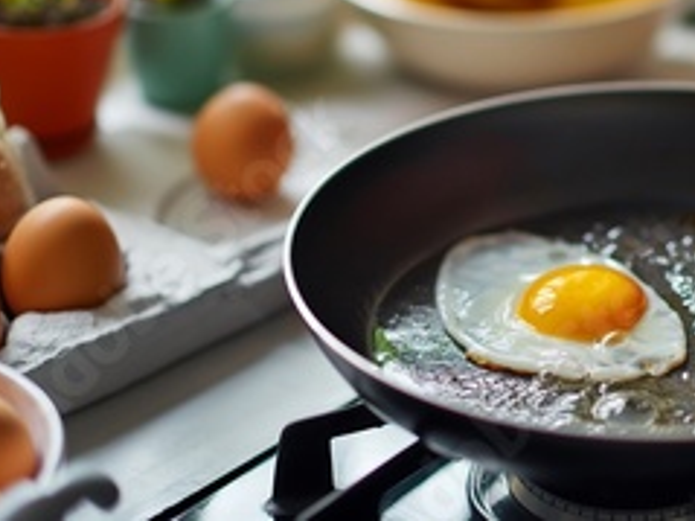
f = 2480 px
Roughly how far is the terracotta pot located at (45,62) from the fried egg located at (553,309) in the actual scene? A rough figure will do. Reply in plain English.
Between the terracotta pot located at (45,62) and the fried egg located at (553,309), the distance is 29 cm.
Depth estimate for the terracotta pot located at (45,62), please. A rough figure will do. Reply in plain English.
The camera sees the terracotta pot located at (45,62) at a depth of 110 cm.
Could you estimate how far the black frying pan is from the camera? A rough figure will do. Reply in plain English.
The black frying pan has a depth from the camera of 106 cm.
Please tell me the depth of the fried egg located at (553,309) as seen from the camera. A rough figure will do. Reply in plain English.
The camera depth at the fried egg located at (553,309) is 96 cm.
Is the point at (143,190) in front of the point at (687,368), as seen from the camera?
no
